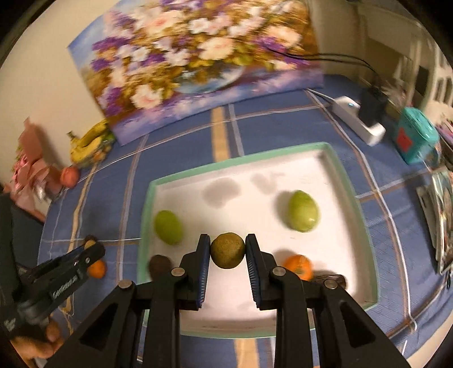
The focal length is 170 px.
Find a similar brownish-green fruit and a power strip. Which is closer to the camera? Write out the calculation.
Similar brownish-green fruit: at (228, 247), depth ≈ 10.9 cm
Power strip: at (345, 107), depth ≈ 25.1 cm
Comparison: 10.9 < 25.1
Closer to the camera: similar brownish-green fruit
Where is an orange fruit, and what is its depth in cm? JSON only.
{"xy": [297, 263], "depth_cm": 15.9}
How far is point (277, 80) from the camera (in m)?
0.336
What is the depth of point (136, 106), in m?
0.368
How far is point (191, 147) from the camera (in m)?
0.331
